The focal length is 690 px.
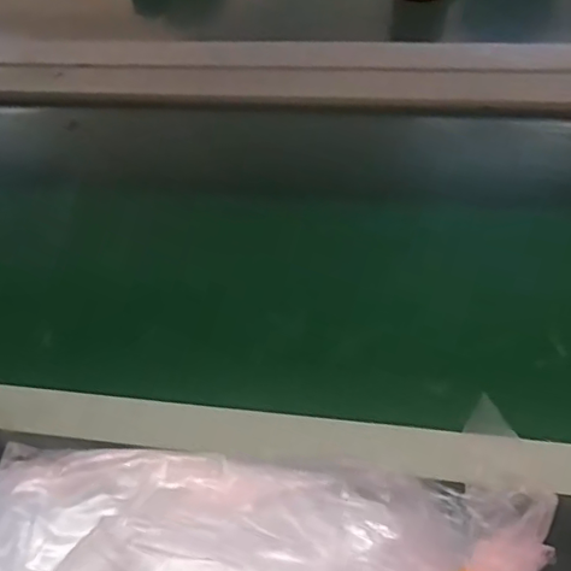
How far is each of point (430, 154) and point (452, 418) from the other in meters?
0.206

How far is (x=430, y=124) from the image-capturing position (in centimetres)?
55.2

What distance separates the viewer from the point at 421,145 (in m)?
0.540

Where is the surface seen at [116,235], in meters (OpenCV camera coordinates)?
(-0.130, -0.037, 0.529)

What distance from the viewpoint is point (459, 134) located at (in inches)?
21.29

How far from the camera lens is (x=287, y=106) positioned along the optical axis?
23.38 inches

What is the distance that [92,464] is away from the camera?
0.388 m

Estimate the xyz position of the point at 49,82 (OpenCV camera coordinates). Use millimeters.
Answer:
(-216, -184, 644)

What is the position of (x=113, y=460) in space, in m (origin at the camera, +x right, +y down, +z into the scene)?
(-0.099, 0.101, 0.387)

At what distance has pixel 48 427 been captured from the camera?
1.421ft

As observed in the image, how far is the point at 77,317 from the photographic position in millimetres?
503

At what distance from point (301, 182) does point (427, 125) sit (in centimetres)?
11.0

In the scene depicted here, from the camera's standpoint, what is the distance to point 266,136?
56.6 centimetres

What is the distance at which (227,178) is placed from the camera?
544 mm
